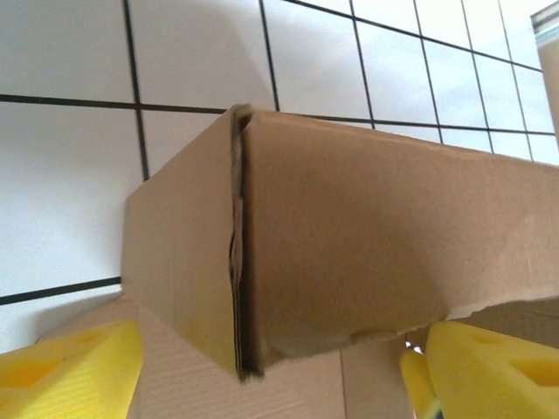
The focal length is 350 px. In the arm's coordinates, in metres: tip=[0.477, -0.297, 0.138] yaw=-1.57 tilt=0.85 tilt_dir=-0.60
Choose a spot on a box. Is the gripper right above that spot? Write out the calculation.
Box: pixel (292, 236)
Going straight down, the gripper lands at: (283, 337)
Error right in the image ~ -0.014 m (as if seen from straight overhead; perspective puts the point's pixel right of the landing spot)
Error up in the image ~ 0.023 m
Image right, in the arm's axes = (cos(yaw), sin(yaw)) = (cos(-1.57), sin(-1.57)) = (0.001, -1.000)
Image up, in the arm's axes = (-sin(yaw), cos(yaw)) = (1.000, 0.001)
Move = error right * image right + error up * image up = -0.014 * (0.001, -1.000) + 0.023 * (1.000, 0.001) = (0.023, 0.014) m
Target = tip + move = (0.477, -0.297) + (0.023, 0.014) = (0.500, -0.283) m
Distance to move = sqrt(0.023**2 + 0.014**2) = 0.027 m
Lined up (within 0.02 m)? 0.027 >= 0.02, so no
